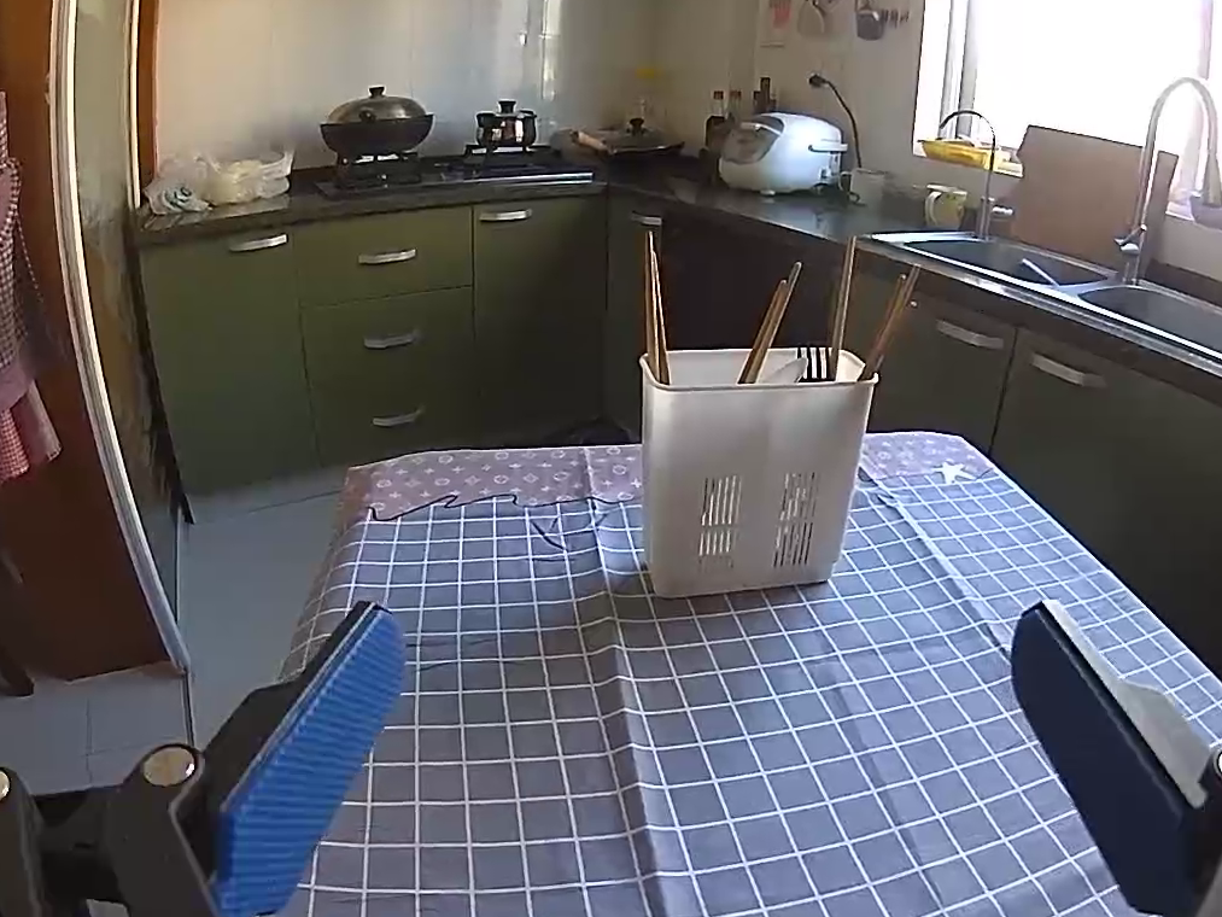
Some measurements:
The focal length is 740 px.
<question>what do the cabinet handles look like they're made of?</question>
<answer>silver-coloured metal</answer>
<question>Quick check: width of the white utensil caddy located at (755, 479), in meters? Tell me briefly.</question>
<answer>0.139 m, roughly.</answer>
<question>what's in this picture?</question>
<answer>A gripper's view of a kitchen, with a utensil holder on a cloth-covered table in front of green cabinets.</answer>
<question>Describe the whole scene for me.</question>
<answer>A gripper with blue-padded fingers is facing a table covered in a grey-blue checked cloth, with a white holder of chopsticks and other utensils standing on it. Behind it is a kitchen with green cabinets and a dark counter holding a stove with pots, a white rice cooker and a double sink. Bright light comes in through a window on the right.</answer>
